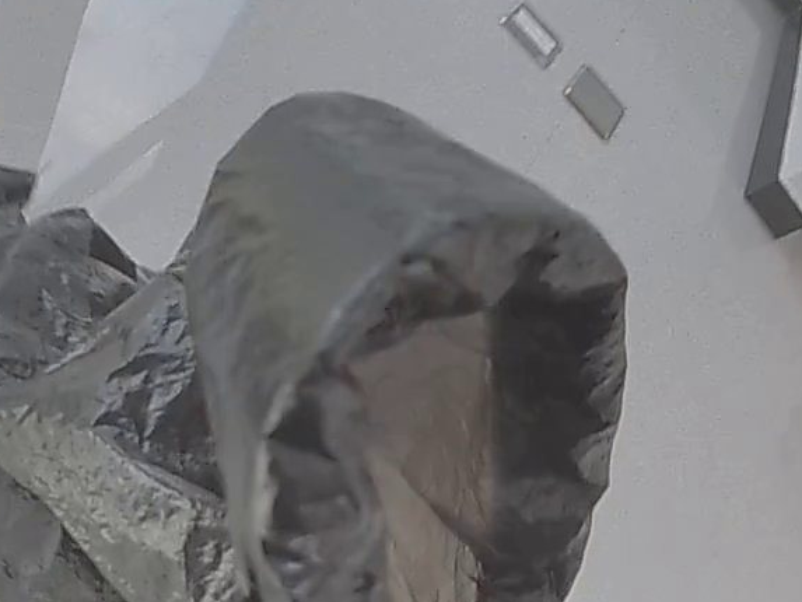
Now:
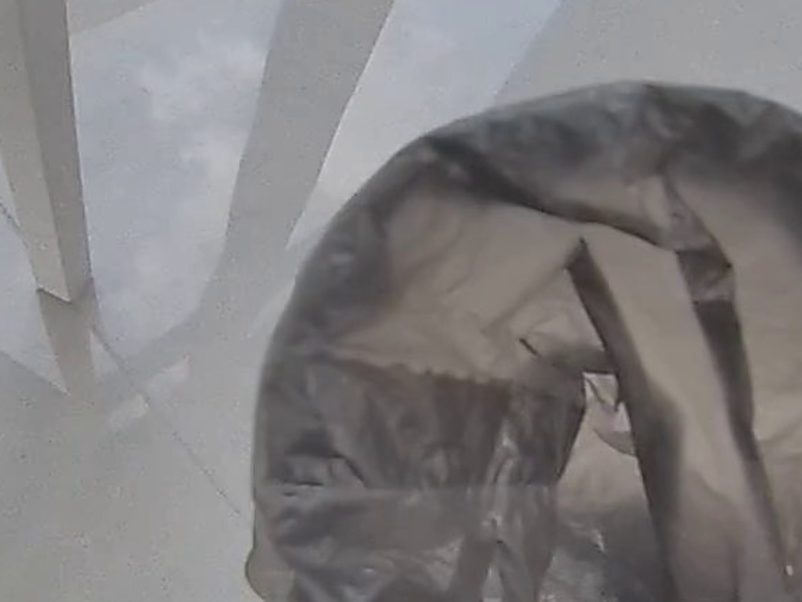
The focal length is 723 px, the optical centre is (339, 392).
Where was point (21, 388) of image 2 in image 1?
out of view
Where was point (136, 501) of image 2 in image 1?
out of view
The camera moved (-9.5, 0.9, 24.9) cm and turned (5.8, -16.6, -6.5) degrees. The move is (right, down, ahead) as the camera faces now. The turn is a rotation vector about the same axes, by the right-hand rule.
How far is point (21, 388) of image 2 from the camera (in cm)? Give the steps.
Same point in image 1: out of view, so can't triangulate
Estimated depth ≈ 38.3 cm
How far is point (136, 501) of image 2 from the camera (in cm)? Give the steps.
Same point in image 1: out of view, so can't triangulate
Estimated depth ≈ 38.4 cm
